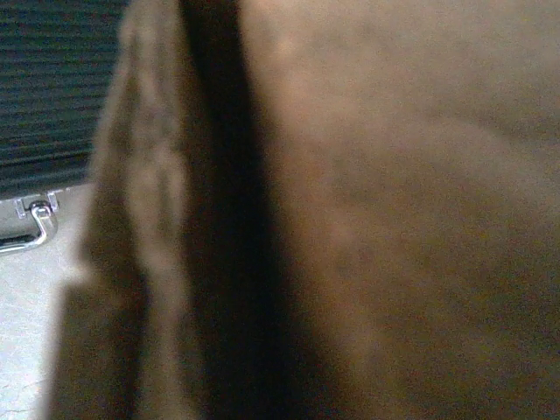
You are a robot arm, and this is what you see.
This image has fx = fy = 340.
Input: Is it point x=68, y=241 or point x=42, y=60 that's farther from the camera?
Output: Point x=68, y=241 lies farther out.
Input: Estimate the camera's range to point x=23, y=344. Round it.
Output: I'd estimate 0.21 metres.
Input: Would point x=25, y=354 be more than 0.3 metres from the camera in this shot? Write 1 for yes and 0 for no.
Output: 0
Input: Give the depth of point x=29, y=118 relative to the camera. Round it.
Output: That's 0.15 metres.
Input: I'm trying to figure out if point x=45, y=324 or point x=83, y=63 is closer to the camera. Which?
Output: It looks like point x=83, y=63 is nearer.
